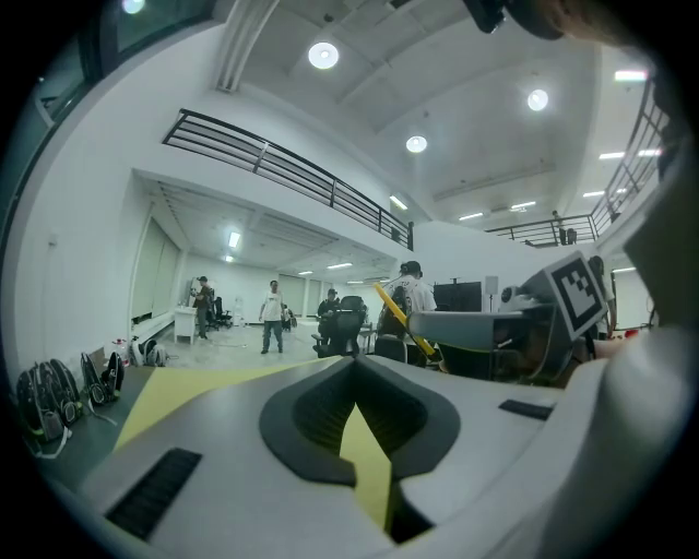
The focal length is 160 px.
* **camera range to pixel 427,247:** 14.1 feet
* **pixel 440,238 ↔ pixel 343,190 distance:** 9.2 feet
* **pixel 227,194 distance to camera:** 5.3 feet
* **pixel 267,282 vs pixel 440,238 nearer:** pixel 440,238
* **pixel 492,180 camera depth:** 14.1 feet
